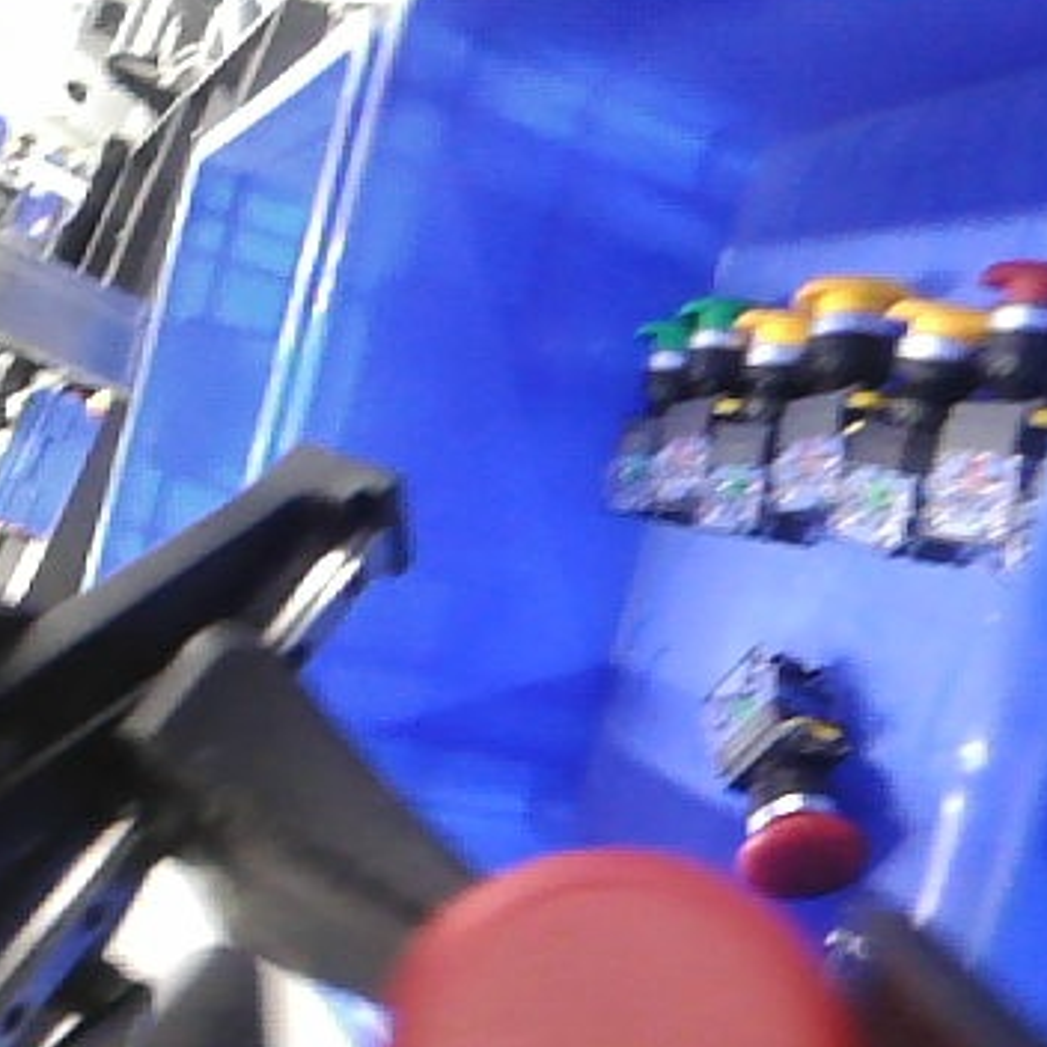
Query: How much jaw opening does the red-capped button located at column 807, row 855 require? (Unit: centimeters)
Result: 4 cm
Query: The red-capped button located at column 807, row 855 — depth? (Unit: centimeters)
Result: 45 cm
